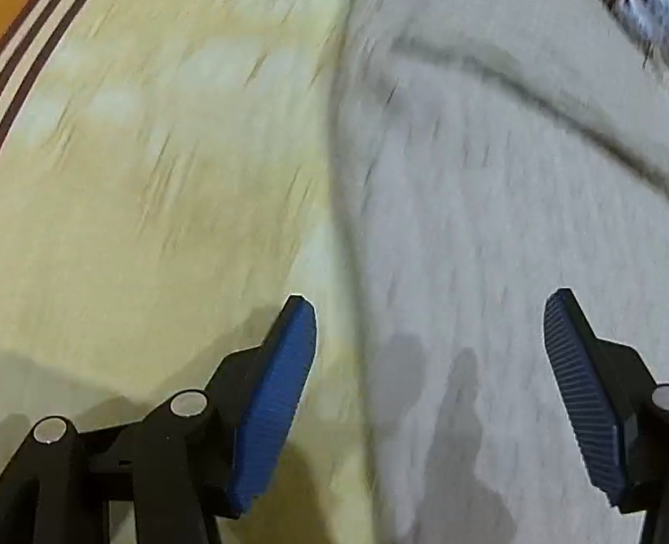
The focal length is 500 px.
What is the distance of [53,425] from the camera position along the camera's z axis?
0.260 ft

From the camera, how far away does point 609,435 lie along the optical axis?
0.235 ft

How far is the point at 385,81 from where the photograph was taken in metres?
0.16

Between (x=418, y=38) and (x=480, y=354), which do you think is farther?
(x=418, y=38)

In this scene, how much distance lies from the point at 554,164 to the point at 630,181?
0.09 metres

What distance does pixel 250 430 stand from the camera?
0.08 metres

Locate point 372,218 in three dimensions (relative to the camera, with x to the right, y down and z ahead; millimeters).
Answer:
(12, -17, 156)

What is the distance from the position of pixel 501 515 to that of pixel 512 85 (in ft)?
0.62

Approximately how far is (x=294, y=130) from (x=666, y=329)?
231 mm

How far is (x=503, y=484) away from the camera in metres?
0.15

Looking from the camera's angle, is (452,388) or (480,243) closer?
(452,388)

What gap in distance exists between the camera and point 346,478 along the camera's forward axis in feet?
0.42

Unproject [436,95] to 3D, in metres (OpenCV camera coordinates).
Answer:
(0.038, -0.067, 0.180)

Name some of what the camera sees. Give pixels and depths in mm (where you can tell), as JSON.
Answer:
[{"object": "grey cable-knit sweater", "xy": [517, 233]}, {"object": "yellow patterned bedspread", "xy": [108, 175], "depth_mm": 118}]

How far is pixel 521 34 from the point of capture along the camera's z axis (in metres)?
0.24

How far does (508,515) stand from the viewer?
0.476ft

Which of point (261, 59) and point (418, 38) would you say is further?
point (418, 38)

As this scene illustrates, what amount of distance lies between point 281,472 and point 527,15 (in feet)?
0.90
